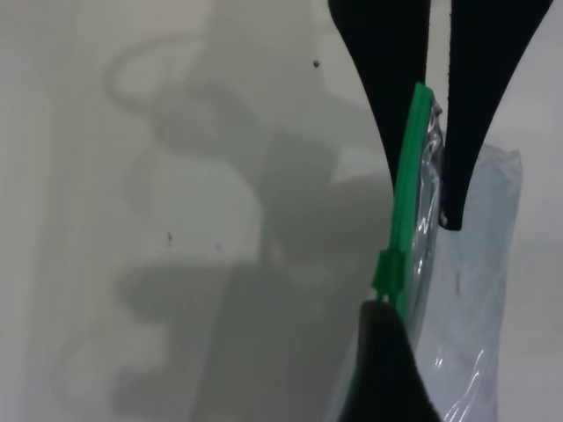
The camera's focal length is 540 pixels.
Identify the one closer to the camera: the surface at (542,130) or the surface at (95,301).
the surface at (95,301)
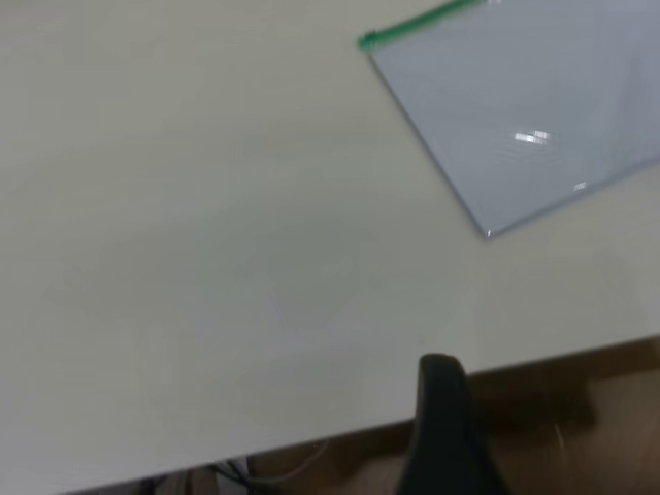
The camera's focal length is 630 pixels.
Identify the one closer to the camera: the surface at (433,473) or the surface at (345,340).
the surface at (433,473)
